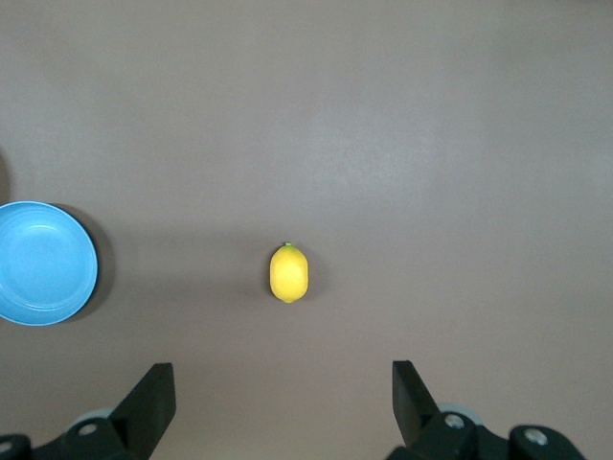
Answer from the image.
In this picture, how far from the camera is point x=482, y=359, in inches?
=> Around 25.1in.
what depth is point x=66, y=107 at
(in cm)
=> Around 57.5cm.
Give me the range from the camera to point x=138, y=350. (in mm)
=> Around 620mm.
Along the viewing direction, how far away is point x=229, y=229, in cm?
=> Around 60.3cm.
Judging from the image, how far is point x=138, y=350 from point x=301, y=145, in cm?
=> Around 43.6cm.
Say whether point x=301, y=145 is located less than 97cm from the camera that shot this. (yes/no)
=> Yes.
